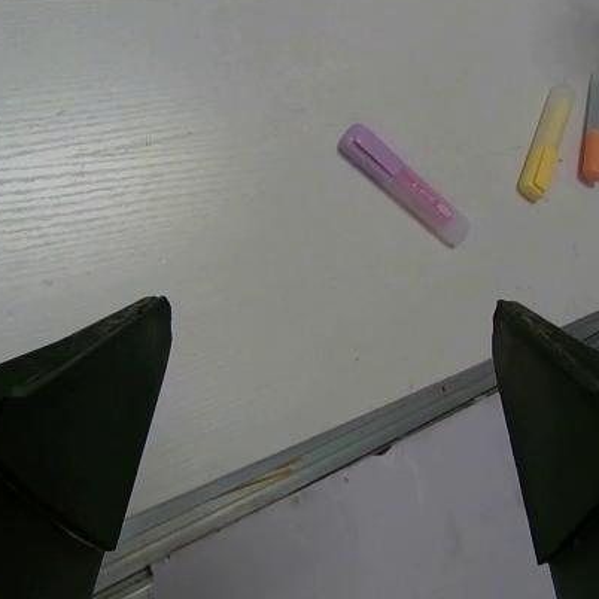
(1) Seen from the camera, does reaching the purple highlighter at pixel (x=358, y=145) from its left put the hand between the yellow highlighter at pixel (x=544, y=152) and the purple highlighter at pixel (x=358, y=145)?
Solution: no
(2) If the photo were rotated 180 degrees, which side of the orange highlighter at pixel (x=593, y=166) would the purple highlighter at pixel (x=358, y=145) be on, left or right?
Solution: right
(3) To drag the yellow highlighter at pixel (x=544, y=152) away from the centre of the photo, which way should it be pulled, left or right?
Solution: right
